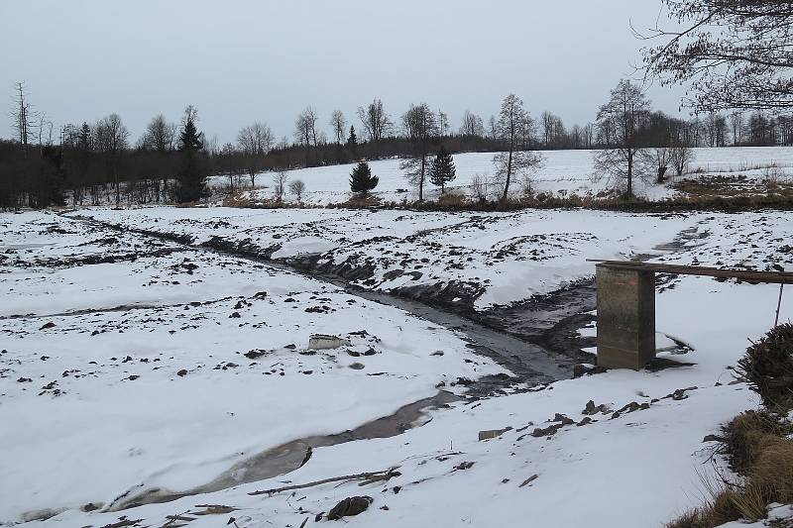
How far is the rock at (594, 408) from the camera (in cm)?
586.3
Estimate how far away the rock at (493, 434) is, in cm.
559.8
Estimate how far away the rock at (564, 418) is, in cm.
555.5
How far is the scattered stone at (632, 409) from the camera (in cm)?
533.8
